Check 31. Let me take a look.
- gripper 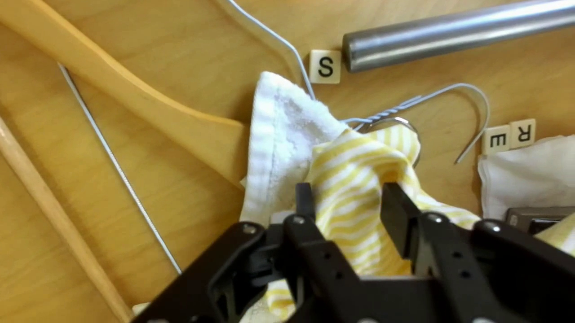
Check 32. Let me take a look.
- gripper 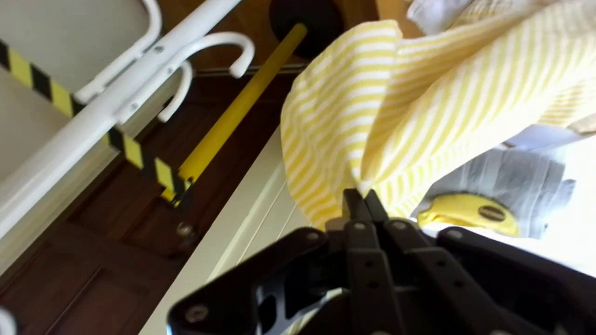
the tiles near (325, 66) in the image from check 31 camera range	8 inches
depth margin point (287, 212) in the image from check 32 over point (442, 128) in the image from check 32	34 inches
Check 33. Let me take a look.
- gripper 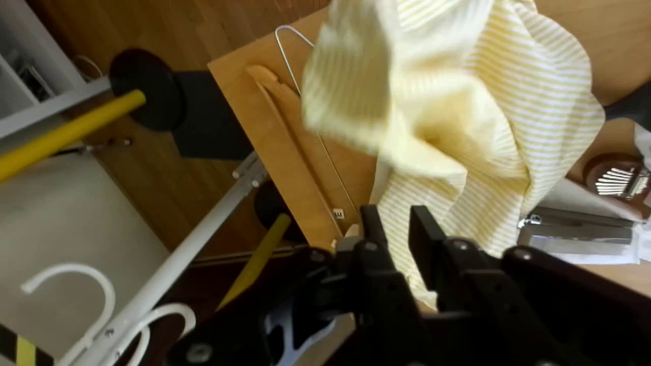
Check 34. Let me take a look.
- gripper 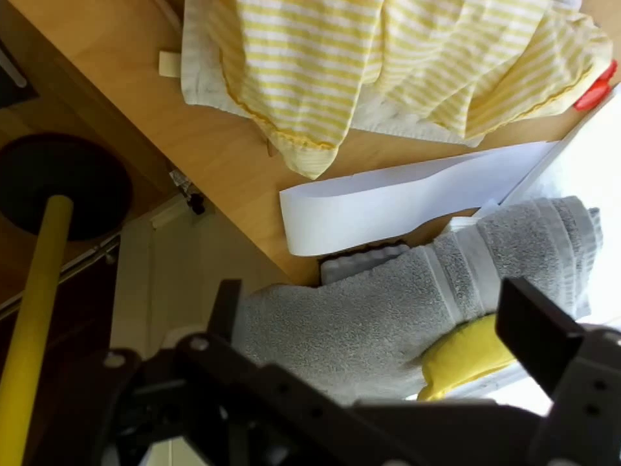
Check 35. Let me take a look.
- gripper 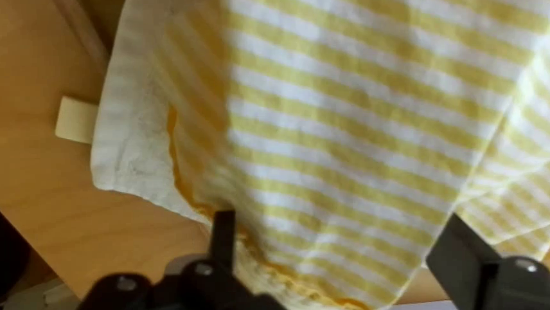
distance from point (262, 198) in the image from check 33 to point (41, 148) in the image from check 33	32 inches
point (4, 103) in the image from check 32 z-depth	56 inches
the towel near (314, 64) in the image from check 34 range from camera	11 inches
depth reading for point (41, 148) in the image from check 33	51 inches
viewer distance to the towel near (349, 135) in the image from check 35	5 inches
